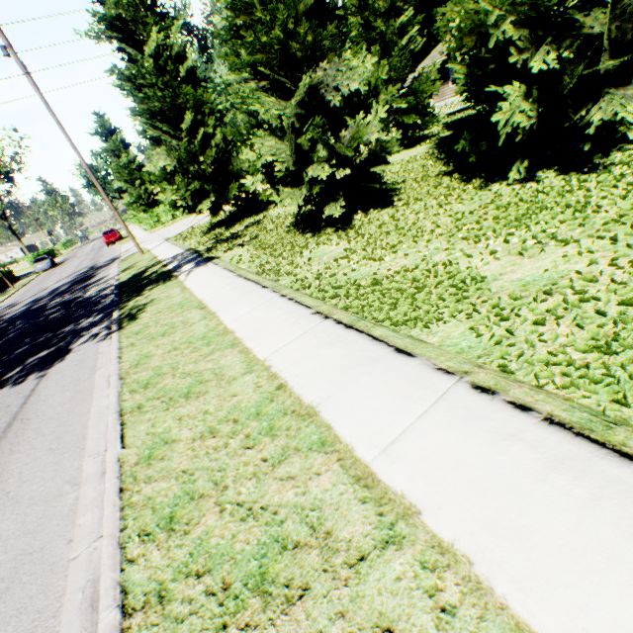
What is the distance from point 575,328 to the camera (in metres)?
3.06

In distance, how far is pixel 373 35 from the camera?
1532 cm

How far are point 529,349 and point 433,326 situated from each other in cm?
103

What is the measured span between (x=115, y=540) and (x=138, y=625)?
2.73 feet

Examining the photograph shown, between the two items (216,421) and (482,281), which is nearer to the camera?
(216,421)

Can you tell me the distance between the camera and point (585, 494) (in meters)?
1.87

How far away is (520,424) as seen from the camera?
7.70ft

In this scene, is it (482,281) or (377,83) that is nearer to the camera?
(482,281)

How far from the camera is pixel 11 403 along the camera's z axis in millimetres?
6422

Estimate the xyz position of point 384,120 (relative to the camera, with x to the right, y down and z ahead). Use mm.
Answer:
(3629, -10516, 16953)

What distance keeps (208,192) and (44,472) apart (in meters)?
14.0

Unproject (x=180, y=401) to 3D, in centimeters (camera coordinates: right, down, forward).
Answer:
(-179, 111, 416)

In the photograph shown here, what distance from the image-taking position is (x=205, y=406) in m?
3.87

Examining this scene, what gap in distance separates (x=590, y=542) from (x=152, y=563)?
289 centimetres

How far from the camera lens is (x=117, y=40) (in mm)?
12750

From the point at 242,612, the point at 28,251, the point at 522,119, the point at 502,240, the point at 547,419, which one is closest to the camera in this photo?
the point at 242,612

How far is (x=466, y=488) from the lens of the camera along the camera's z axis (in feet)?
6.93

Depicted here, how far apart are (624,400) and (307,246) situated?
23.4 feet

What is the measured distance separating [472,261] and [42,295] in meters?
24.3

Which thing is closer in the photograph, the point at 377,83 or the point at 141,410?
the point at 141,410

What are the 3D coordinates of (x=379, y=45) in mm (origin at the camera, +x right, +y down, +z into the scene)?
(3184, -13715, 16047)

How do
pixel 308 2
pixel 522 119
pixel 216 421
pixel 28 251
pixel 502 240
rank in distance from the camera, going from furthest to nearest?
pixel 28 251, pixel 308 2, pixel 522 119, pixel 502 240, pixel 216 421

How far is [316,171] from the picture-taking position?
7.36 meters
